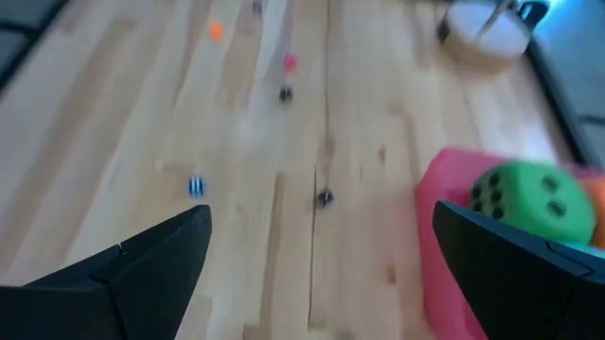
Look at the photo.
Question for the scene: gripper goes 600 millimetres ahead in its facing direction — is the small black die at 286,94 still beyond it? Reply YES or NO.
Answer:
NO.
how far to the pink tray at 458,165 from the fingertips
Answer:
280 millimetres.
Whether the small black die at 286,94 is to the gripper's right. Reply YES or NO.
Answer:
NO.
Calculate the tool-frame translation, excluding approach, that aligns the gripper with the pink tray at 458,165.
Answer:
Right by 162 millimetres and down by 59 millimetres.
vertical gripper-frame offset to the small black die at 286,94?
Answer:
Up by 5 millimetres.
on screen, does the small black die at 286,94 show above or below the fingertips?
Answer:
Above.
